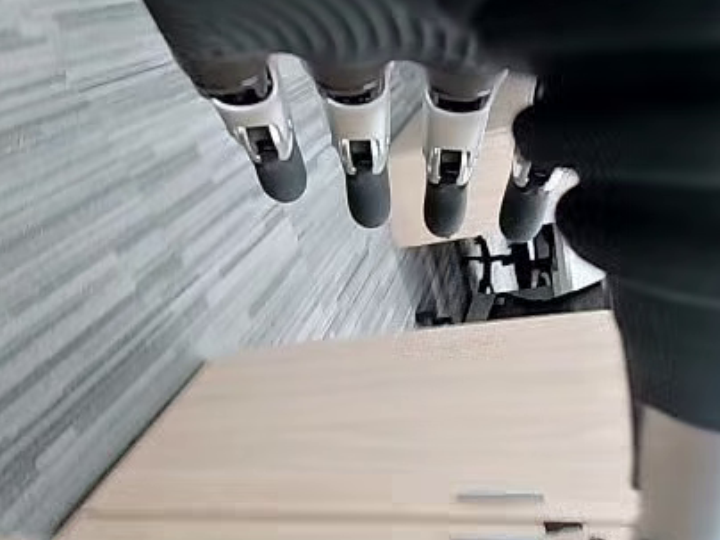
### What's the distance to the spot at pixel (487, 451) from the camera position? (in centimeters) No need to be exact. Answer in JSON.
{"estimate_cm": 67}

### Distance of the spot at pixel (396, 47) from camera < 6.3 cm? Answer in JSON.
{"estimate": false}

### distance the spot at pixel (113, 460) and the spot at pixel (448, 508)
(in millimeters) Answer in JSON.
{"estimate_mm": 604}

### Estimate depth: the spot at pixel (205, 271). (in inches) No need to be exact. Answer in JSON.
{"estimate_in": 48}

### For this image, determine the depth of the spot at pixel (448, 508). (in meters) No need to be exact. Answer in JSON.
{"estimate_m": 0.61}

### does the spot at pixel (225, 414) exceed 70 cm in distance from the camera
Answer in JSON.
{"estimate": true}

